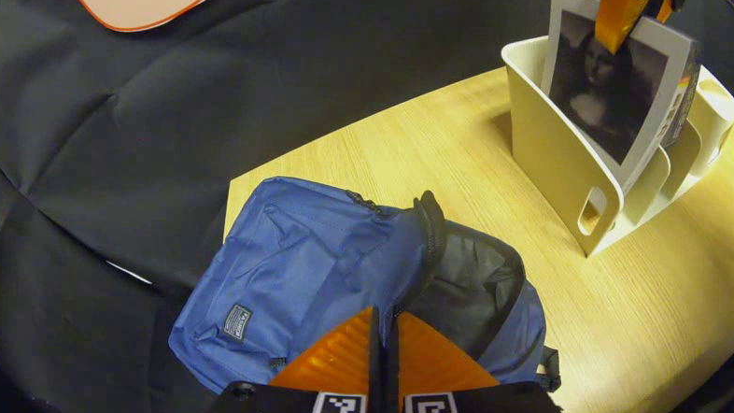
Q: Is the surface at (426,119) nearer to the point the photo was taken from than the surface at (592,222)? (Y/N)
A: N.
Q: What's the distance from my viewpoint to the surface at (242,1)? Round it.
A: 30 centimeters.
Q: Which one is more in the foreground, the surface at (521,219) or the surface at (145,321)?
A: The surface at (521,219).
